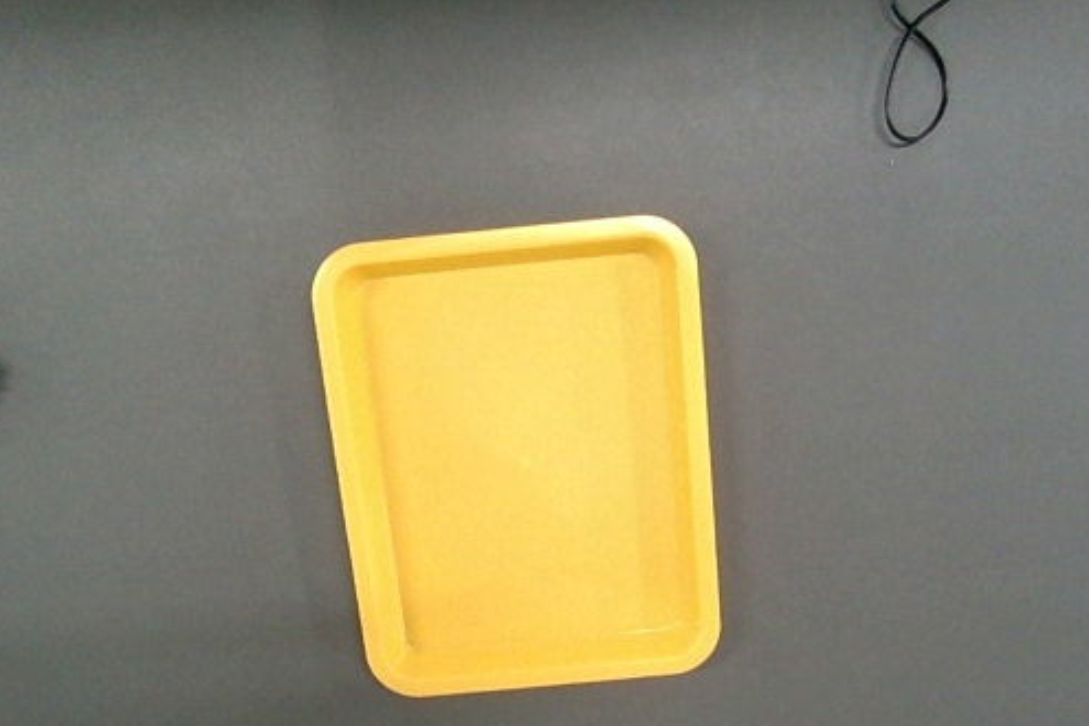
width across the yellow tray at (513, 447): 27cm.
